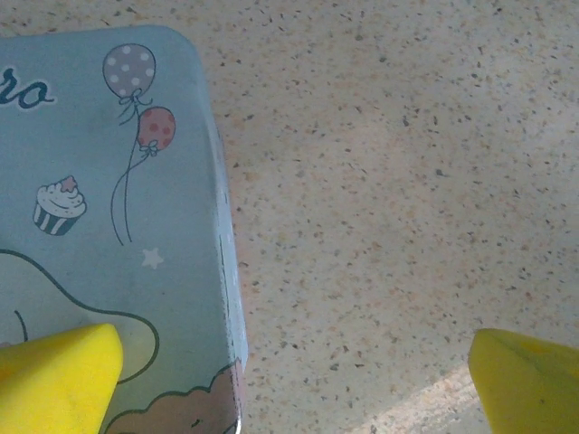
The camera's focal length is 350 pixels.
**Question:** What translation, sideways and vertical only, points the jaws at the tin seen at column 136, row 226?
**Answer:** 4.4 centimetres left and 2.6 centimetres up

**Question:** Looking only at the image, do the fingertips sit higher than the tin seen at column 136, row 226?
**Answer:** no

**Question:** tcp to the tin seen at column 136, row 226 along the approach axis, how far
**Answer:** about 1.7 centimetres

